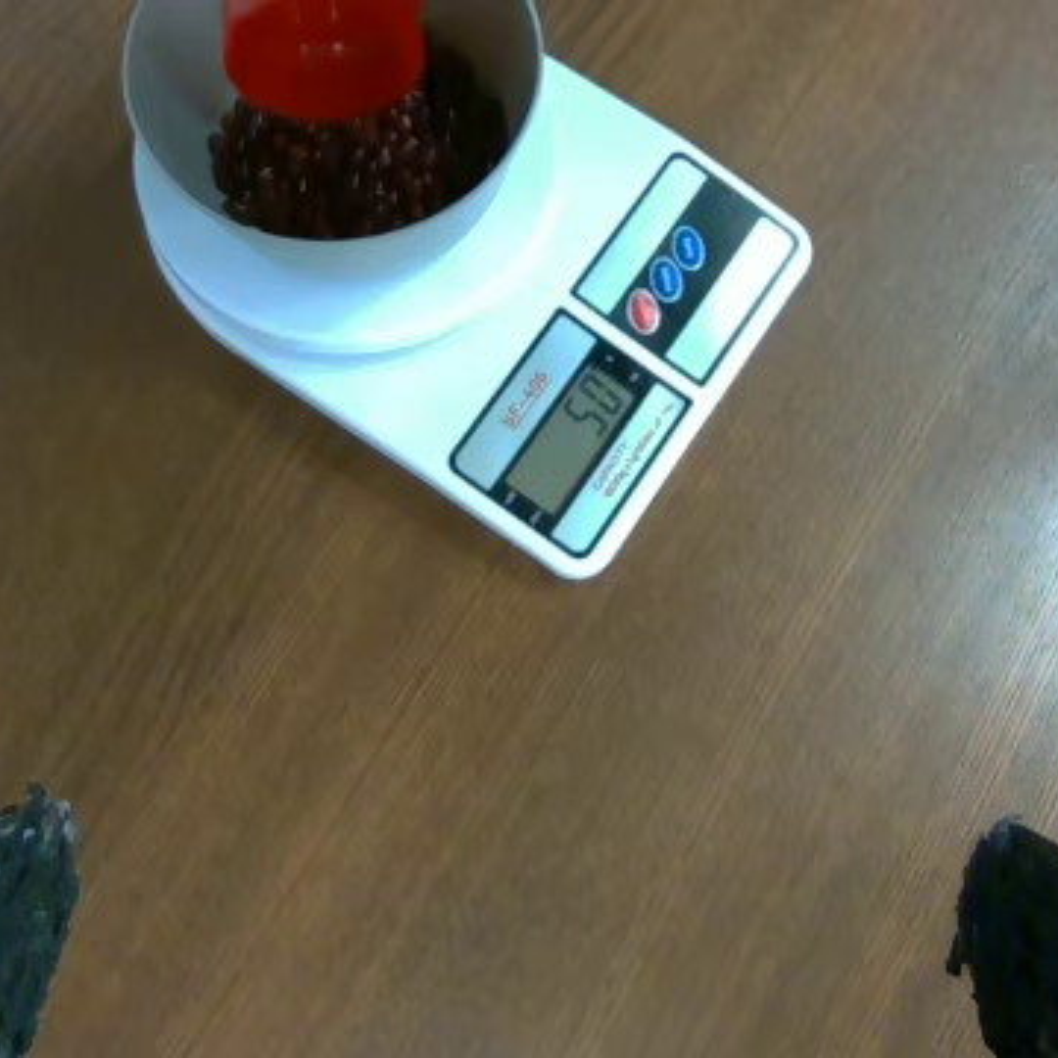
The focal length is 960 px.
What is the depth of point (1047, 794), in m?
0.315
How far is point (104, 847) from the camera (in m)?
0.306
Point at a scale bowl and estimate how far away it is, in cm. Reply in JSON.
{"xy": [174, 83], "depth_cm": 28.9}
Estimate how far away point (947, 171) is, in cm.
36.4
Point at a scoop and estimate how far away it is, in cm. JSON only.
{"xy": [327, 57], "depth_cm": 26.3}
